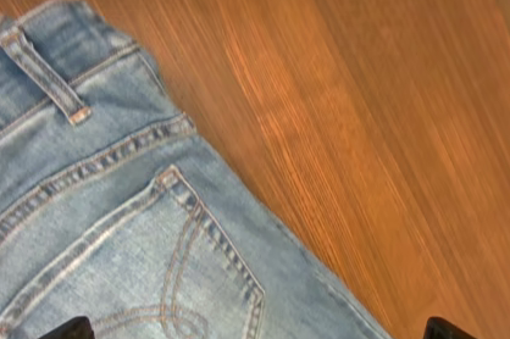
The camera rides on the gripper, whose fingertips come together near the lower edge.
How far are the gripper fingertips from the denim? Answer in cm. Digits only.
20.5
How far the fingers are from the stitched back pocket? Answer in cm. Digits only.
19.5
